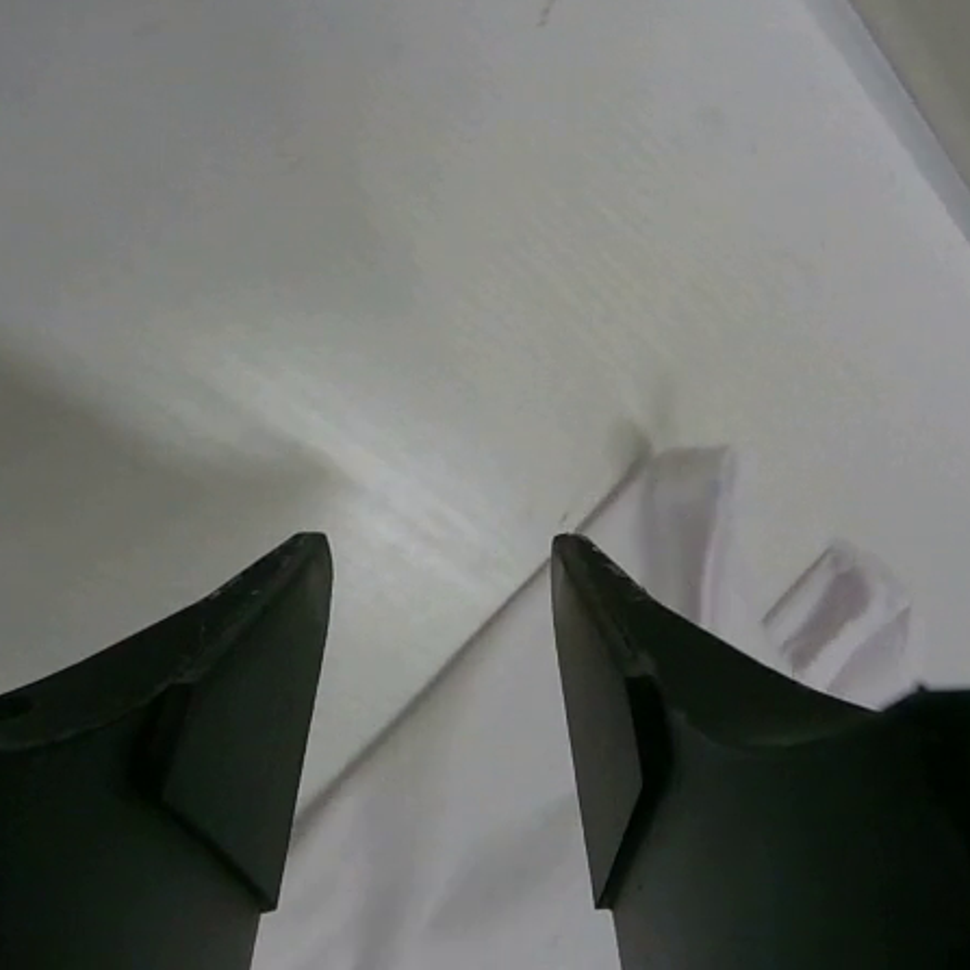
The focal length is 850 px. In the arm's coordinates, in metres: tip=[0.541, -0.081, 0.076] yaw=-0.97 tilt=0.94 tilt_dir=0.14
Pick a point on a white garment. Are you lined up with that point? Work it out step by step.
White garment: pixel (443, 856)
Spot straight below the gripper: (320, 519)
Error right in the picture ≈ 0.034 m
Error up in the picture ≈ -0.092 m
Picture right, in the arm's axes = (cos(yaw), sin(yaw)) = (cos(-0.97), sin(-0.97)) = (0.565, -0.825)
Picture up, in the arm's axes = (-sin(yaw), cos(yaw)) = (0.825, 0.565)
Move = error right × picture right + error up × picture up = 0.034 × (0.565, -0.825) + (-0.092) × (0.825, 0.565) = (-0.057, -0.080) m
Target = tip + move = (0.541, -0.081) + (-0.057, -0.080) = (0.484, -0.161) m
Length of the move = √((-0.057)² + (-0.080)²) = 0.098 m
Lined up (within 0.02 m)? 0.098 ≥ 0.02, so no
